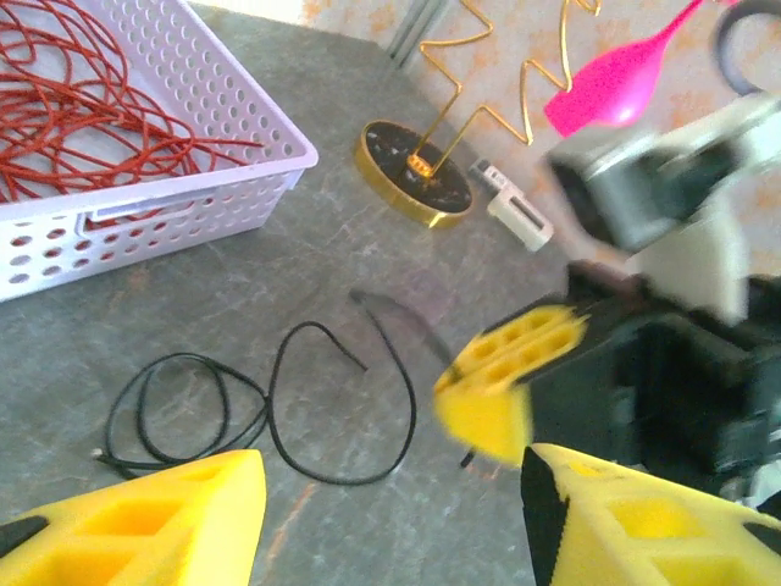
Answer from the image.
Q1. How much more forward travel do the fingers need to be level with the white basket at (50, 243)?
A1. 148 millimeters ahead.

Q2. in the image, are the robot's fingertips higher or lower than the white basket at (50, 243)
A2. In the image, the robot's fingertips appear lower than the white basket at (50, 243).

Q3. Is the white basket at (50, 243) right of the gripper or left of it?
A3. I'd say left.

